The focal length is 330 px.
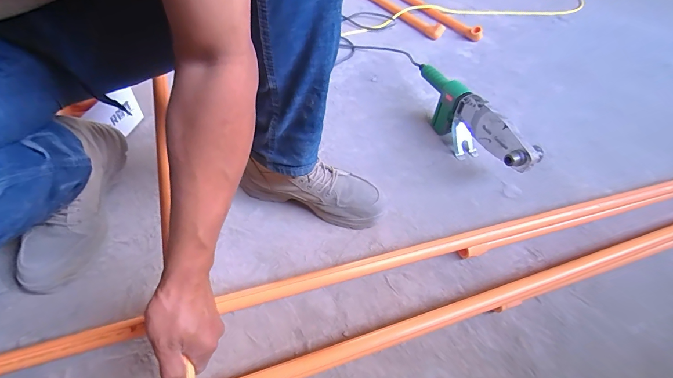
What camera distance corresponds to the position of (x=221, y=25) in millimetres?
274

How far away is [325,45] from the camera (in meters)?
0.375

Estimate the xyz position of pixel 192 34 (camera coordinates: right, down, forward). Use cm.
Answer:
(-12.5, -13.4, 28.5)

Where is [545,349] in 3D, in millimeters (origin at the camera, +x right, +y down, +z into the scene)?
(319, 245, 501)

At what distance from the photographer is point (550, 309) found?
54.5 centimetres

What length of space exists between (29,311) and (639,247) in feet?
3.345

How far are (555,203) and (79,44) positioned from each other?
2.747ft

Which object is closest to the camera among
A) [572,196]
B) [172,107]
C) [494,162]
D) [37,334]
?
[172,107]

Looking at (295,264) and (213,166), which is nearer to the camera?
(213,166)

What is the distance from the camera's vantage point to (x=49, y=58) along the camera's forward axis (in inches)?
14.03

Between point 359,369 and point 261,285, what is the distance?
194 millimetres

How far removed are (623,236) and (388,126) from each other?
533 millimetres

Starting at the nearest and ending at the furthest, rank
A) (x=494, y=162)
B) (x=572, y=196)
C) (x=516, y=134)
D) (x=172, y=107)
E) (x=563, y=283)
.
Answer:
(x=172, y=107), (x=563, y=283), (x=516, y=134), (x=572, y=196), (x=494, y=162)

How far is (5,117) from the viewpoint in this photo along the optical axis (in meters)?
0.341

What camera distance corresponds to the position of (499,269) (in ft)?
1.907

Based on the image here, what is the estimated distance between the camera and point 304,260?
563mm

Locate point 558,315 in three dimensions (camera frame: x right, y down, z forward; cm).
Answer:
(36.7, 20.9, 54.1)

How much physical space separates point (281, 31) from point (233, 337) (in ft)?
1.365

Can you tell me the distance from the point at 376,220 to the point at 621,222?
494 millimetres

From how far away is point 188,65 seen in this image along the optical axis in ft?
1.049

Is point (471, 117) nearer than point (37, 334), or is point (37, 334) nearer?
point (37, 334)

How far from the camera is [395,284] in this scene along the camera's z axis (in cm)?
54.9

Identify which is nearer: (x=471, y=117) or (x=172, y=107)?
(x=172, y=107)
